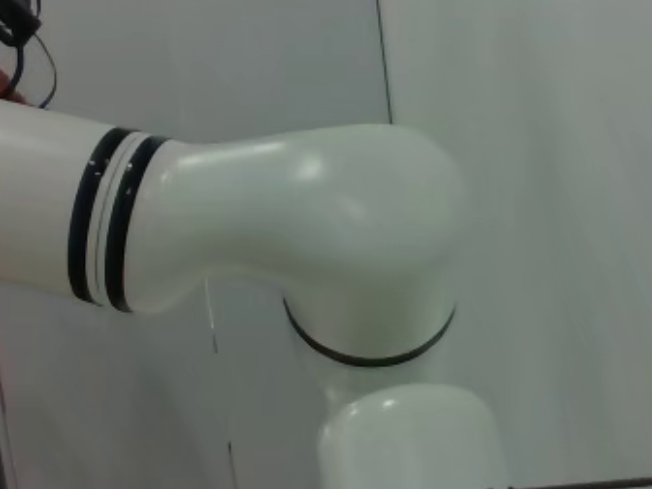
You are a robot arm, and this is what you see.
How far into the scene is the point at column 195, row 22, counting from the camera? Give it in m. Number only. 2.04
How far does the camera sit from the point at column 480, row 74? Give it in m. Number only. 1.72
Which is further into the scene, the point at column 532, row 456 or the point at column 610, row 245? point at column 532, row 456
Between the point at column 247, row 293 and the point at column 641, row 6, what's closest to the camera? point at column 641, row 6
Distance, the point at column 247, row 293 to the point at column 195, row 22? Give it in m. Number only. 0.47
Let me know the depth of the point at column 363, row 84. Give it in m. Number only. 2.10
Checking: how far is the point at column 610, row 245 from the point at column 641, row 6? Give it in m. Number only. 0.28
